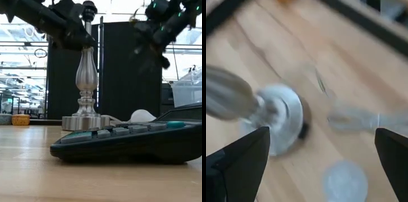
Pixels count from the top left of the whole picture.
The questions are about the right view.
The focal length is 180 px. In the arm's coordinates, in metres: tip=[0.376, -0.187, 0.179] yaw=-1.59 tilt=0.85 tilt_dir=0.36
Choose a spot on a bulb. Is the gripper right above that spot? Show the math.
Bulb: at (345, 180)
Spot straight below the gripper: (361, 161)
Error right in the picture ≈ -0.024 m
Error up in the picture ≈ -0.026 m
Picture right, in the arm's axes = (cos(yaw), sin(yaw)) = (cos(-1.59), sin(-1.59)) = (-0.019, -1.000)
Picture up, in the arm's axes = (-sin(yaw), cos(yaw)) = (1.000, -0.019)
Move = error right × picture right + error up × picture up = -0.024 × (-0.019, -1.000) + (-0.026) × (1.000, -0.019) = (-0.026, 0.024) m
Goal = tip + move = (0.376, -0.187) + (-0.026, 0.024) = (0.350, -0.163) m
Length of the move = √((-0.026)² + 0.024²) = 0.035 m
Lined up (within 0.02 m)? 0.035 ≥ 0.02, so no
